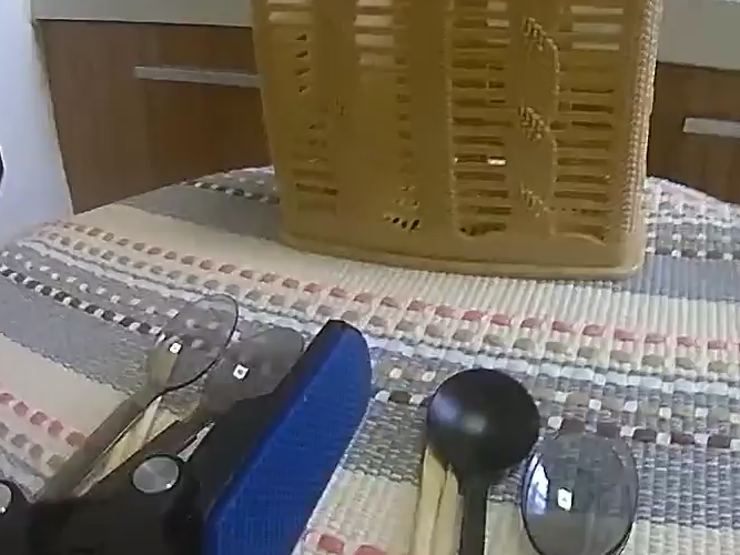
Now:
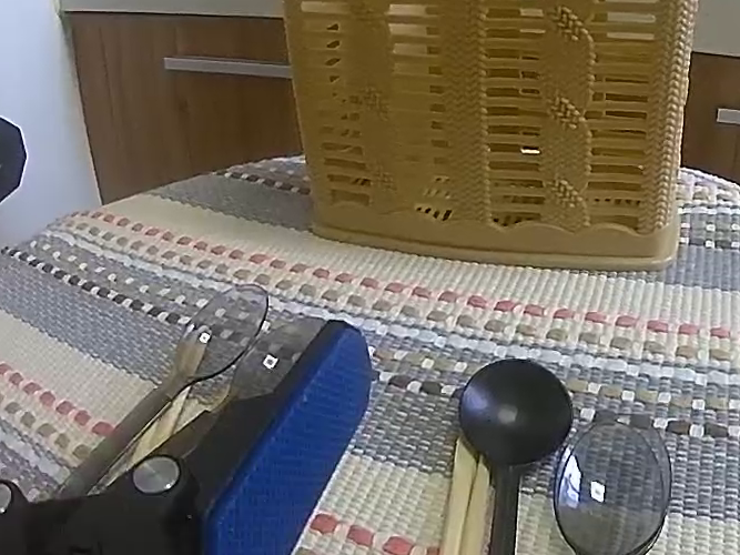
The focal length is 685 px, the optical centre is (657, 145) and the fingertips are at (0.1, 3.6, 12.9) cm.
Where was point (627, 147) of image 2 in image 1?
[593, 156]
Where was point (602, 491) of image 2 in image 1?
[569, 498]
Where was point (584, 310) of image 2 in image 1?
[550, 319]
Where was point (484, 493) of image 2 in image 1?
[452, 501]
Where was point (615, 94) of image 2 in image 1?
[581, 104]
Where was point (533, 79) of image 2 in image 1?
[499, 89]
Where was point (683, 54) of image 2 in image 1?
[649, 64]
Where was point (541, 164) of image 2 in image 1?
[507, 174]
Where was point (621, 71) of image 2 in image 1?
[587, 81]
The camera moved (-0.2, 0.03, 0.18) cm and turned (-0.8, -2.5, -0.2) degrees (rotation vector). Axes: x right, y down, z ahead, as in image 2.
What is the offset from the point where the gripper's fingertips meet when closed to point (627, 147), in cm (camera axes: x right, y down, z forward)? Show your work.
Match in image 1: (593, 156)
Lens distortion: small
With the camera's turn undone = (593, 156) rotated by (0.8, 2.5, 0.2) degrees = (623, 146)
Disparity in x = 623 − 627 = -4 px, too small to triangulate
Depth by eye ≈ 28.8 cm
Right of the camera = (x − centre x) × depth ÷ focal length = (627 − 657) × 28.8 ÷ 685 = -1.3 cm
Down from the camera = (y − centre y) × depth ÷ focal length = (147 − 145) × 28.8 ÷ 685 = 0.1 cm
From the fingertips = (right, down, depth) − fingertips = (-1.3, 0.1, 28.8) − (0.1, 3.6, 12.9) = (-1.4, -3.5, 15.9) cm
Would closing now pinch that exact spot? no
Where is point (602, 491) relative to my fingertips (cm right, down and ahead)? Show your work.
Match in image 1: (569, 498)
Lens distortion: too large to triangulate
Depth by eye ≈ 19.0 cm
Right of the camera ≈ -1.7 cm
Down from the camera ≈ 10.6 cm
From the fingertips = (right, down, depth) − fingertips = (-1.7, 10.6, 19.0) − (0.1, 3.6, 12.9) = (-1.8, 7.0, 6.1) cm
Would closing now pinch that exact spot? no
